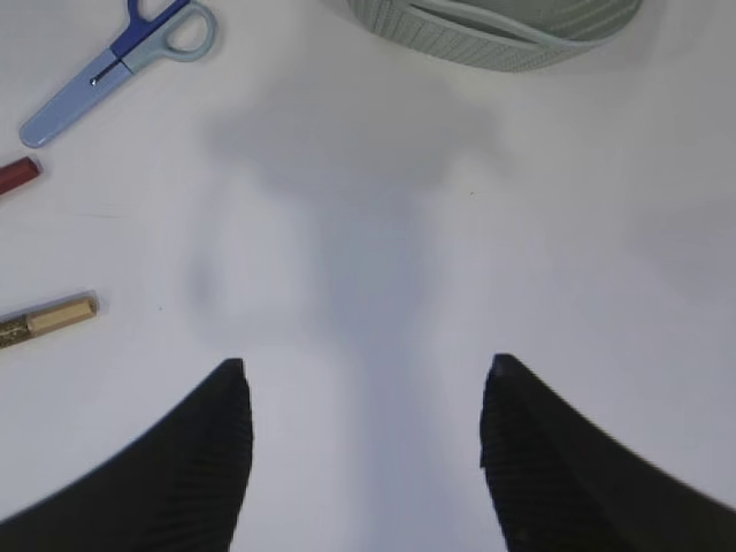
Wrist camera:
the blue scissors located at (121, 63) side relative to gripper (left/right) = Left.
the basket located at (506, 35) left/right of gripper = Right.
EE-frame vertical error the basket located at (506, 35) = 6cm up.
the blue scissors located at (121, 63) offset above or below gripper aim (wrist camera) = 4cm up.
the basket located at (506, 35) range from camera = 26cm.
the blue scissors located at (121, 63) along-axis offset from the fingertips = 23cm.
